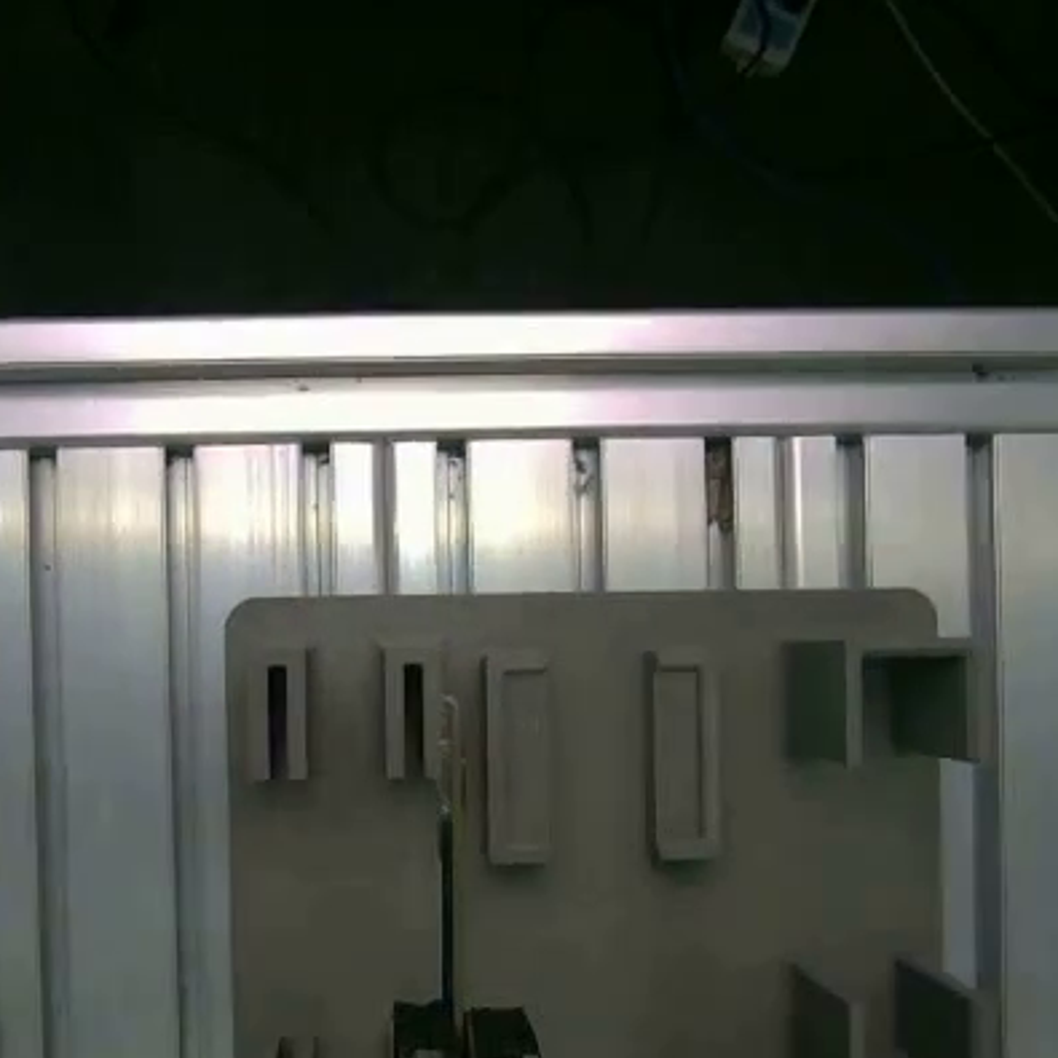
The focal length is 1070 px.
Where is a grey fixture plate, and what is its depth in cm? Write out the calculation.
Location: (665, 917)
Edges: (233, 873), (938, 864)
Apparent size = sqrt((938 - 233)**2 + (873 - 864)**2) = 705 px
Physical size ~ 20.5 cm
Depth = focal length * physical size / apparent size = 1070 * 20.5 / 705 = 31.1 cm
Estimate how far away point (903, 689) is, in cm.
30.1
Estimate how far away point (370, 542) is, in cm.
31.1
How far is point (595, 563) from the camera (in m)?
0.312
